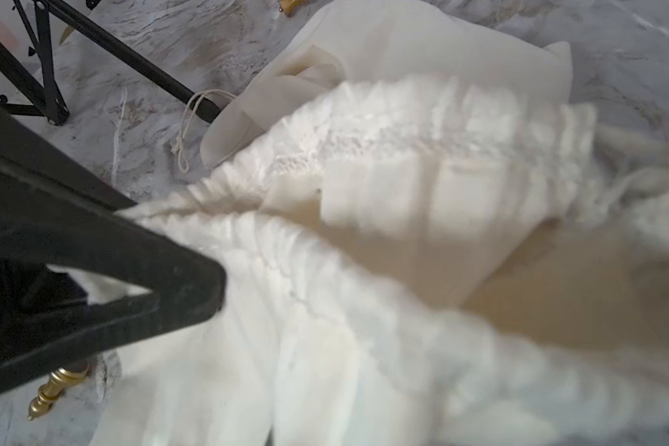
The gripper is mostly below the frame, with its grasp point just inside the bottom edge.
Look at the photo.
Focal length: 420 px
(1) State whether the pale drawstring at <215, 91> appears left or right of the gripper.
Solution: Left
(2) Quick check: fingertips to the pale drawstring at <215, 91>, along the approach axis, how far?
Solution: 35.0 cm
